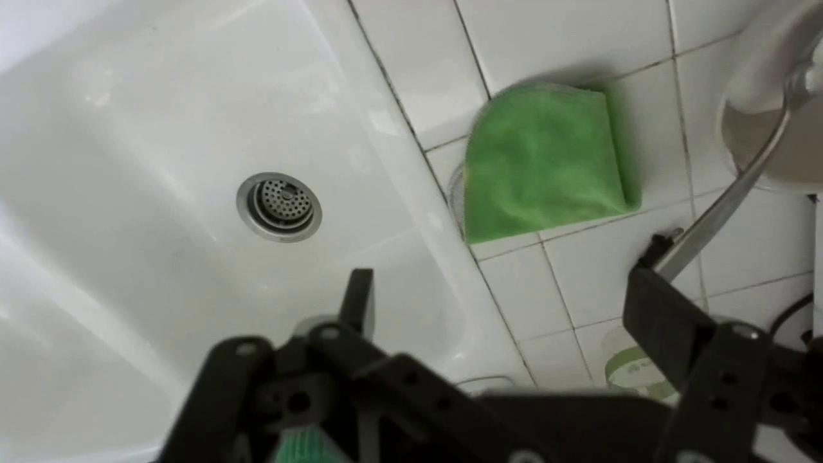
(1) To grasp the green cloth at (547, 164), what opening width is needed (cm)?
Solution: I'd estimate 11.0 cm.
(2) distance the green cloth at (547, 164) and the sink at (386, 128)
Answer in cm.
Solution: They're about 11.1 cm apart.
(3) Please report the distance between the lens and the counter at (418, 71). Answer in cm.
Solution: Close to 30.2 cm.
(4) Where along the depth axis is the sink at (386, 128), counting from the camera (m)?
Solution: Depth: 0.325 m.
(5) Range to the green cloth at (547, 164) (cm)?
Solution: It's 31.3 cm away.
